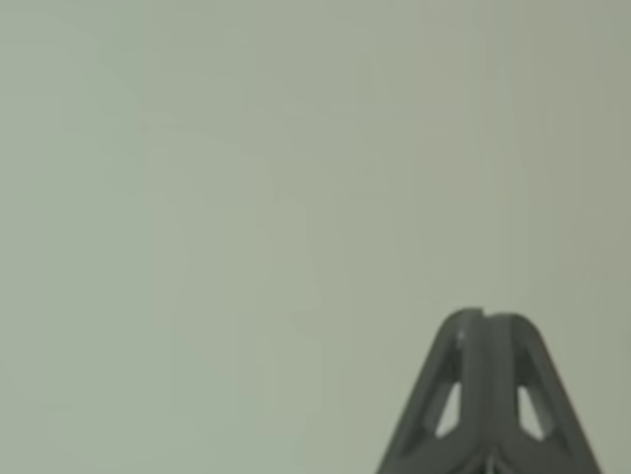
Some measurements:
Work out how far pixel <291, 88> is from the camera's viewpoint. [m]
0.638
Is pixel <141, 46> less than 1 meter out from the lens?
yes
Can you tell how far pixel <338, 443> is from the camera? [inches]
30.8
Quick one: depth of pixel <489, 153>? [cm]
64.7
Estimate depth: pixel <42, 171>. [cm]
67.6
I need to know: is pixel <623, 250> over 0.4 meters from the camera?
yes
